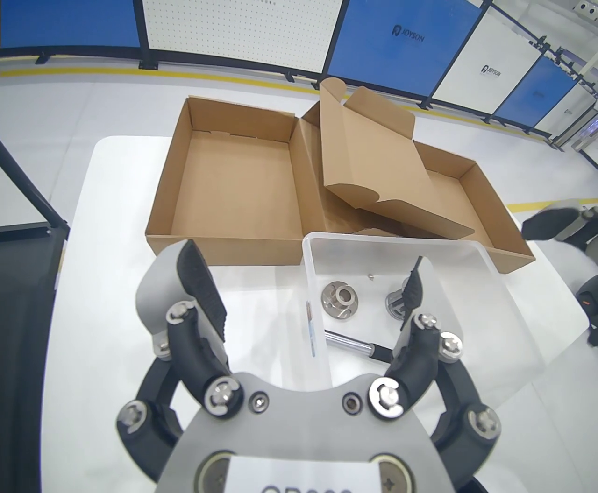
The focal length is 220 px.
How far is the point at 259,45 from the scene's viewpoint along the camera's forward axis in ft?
5.360

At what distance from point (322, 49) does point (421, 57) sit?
0.989 meters

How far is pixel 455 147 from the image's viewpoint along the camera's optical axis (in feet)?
7.009

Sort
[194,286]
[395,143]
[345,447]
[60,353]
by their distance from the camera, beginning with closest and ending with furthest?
[345,447], [194,286], [60,353], [395,143]

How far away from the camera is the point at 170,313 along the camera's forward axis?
0.080m

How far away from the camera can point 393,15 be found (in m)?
1.623

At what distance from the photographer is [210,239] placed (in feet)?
0.865

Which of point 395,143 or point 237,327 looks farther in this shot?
point 395,143

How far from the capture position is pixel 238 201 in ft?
1.283

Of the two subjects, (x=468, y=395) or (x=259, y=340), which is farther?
(x=259, y=340)

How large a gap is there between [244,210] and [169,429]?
1.128 ft

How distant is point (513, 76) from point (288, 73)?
8.777 feet

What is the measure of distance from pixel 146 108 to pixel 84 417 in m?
1.734

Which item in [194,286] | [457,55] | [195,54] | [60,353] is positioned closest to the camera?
[194,286]

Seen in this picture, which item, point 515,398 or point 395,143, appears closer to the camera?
point 515,398

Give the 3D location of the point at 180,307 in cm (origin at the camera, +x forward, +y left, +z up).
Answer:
(8.1, 4.3, -2.2)

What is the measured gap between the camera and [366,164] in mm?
393

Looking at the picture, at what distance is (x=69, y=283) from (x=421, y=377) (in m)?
0.382

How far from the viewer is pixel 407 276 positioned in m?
0.397

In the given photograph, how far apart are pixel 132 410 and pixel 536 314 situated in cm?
66.6

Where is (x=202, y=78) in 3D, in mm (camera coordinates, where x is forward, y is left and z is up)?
(1641, 714, 1302)

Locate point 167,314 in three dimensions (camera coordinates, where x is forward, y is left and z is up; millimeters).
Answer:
(79, 47, -24)

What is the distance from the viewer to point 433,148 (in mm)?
553
